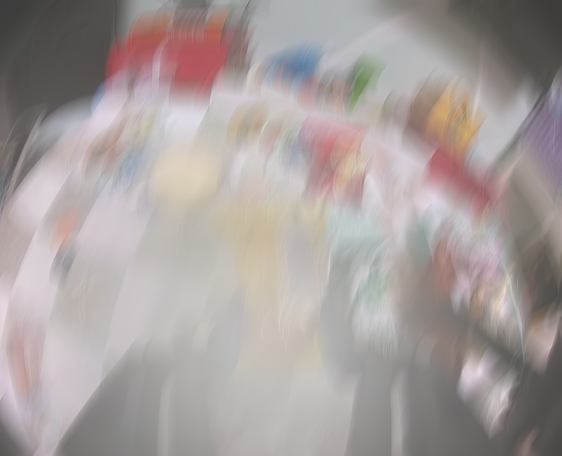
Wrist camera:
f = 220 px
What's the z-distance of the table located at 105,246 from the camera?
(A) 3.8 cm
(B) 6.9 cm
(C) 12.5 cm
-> C
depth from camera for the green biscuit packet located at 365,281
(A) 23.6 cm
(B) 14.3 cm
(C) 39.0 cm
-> B
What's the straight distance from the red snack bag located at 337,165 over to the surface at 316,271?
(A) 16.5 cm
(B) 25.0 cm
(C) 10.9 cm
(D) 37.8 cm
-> C
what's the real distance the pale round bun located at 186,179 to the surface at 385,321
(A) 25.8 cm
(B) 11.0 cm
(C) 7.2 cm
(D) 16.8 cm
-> D
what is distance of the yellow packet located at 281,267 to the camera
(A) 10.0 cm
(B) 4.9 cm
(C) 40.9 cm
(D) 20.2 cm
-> A
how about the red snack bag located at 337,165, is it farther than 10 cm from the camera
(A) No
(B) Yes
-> B
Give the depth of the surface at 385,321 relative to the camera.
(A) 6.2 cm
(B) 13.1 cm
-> B
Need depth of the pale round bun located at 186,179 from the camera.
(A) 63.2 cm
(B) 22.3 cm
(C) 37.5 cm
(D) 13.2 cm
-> D
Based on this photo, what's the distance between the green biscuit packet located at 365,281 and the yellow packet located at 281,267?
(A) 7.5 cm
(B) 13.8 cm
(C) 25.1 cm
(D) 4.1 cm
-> A
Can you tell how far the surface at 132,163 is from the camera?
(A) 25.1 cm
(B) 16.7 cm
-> B
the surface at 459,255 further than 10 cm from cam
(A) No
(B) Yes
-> B
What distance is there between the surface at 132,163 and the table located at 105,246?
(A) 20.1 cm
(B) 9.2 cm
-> B
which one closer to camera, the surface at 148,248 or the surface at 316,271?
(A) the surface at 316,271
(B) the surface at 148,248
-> A
